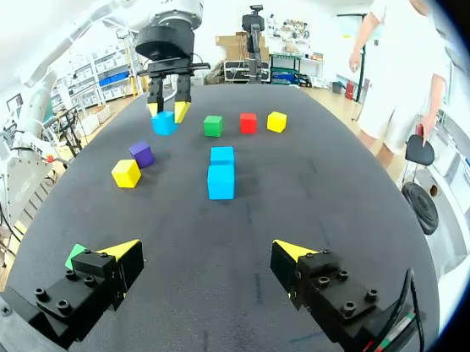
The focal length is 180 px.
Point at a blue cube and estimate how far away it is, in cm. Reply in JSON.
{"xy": [220, 174], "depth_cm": 20.6}
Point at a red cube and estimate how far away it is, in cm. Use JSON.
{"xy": [248, 119], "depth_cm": 31.7}
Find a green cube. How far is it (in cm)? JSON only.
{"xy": [212, 122], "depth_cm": 31.5}
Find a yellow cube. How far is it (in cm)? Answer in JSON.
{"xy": [126, 173], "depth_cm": 22.6}
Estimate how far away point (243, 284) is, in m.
0.140
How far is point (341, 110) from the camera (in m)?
2.372
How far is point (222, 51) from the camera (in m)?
3.154
